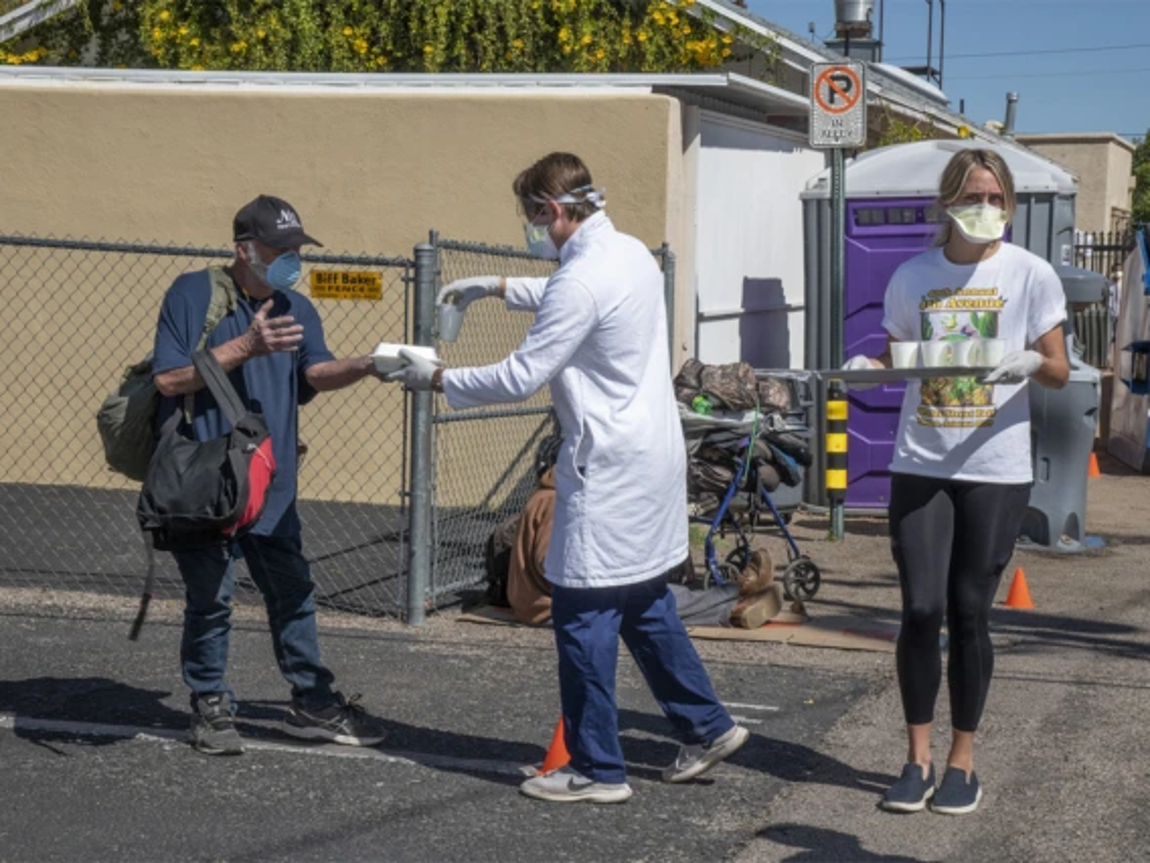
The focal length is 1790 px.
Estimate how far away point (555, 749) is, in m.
5.750
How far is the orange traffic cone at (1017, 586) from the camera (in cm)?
906.2
